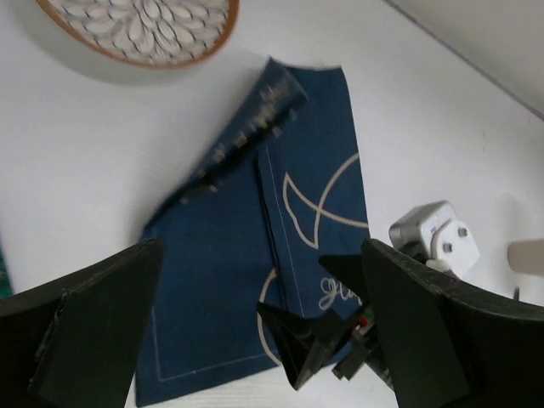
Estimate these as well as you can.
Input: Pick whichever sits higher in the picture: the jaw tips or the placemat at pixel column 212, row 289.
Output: the jaw tips
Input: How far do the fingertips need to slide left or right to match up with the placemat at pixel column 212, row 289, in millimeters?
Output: 60mm to the left
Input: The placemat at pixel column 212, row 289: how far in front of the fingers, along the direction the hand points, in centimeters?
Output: 7.7cm
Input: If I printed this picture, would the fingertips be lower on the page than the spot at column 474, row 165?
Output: yes
